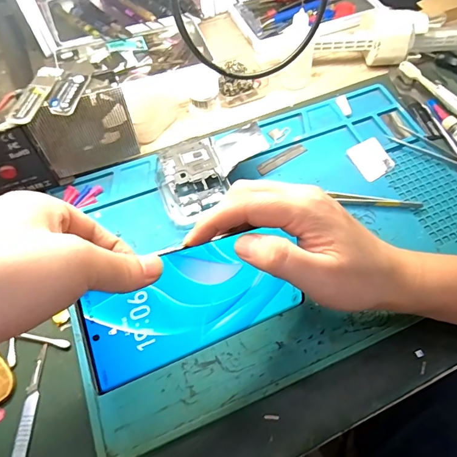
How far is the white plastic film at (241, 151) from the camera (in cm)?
36.5
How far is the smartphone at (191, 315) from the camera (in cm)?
25.1
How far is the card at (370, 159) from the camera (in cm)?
39.1
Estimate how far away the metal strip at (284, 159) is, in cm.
39.3
